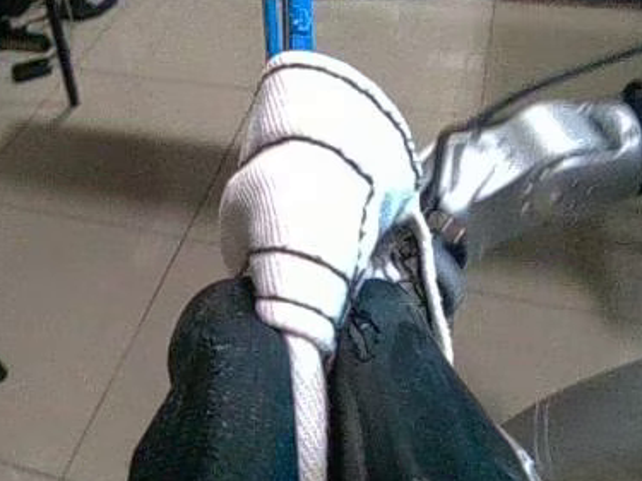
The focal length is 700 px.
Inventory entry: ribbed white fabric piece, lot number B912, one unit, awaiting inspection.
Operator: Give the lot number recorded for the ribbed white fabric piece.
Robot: The lot number is B912.
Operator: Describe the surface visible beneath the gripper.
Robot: It is a beige or light grey tiled floor.
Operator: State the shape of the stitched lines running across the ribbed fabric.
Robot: Curved, like arcs
Operator: Which has the lower depth value, the white fabric at (312, 185) or pixel (535, 437)?
Robot: white fabric at (312, 185)
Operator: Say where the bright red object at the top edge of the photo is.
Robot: It's at the top center, but it's blue, not red.
Operator: I need to know which is nearer the camera, pixel (276, 401) or pixel (535, 173).
Robot: pixel (276, 401)
